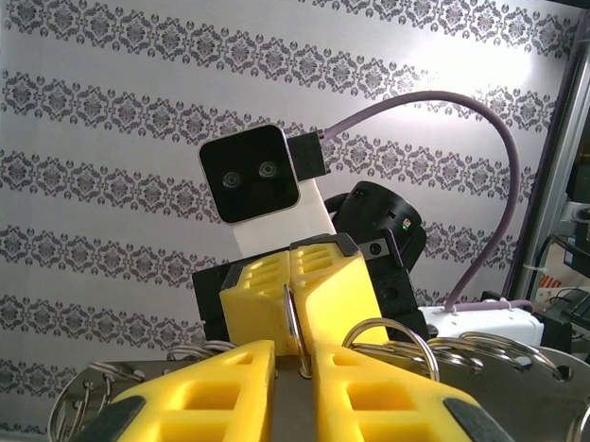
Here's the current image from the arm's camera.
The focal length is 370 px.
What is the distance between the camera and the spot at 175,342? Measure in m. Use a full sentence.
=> The distance between the lens and the spot at 175,342 is 0.72 metres.
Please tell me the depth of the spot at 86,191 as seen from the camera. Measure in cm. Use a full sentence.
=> Looking through the camera, the spot at 86,191 is about 67 centimetres away.
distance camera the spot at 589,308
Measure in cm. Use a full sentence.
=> In this image, the depth of the spot at 589,308 is roughly 73 centimetres.
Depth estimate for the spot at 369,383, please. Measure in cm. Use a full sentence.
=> The spot at 369,383 sits 7 centimetres from the camera.
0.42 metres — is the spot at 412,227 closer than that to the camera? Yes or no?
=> yes
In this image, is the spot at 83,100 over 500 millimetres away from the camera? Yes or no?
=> yes
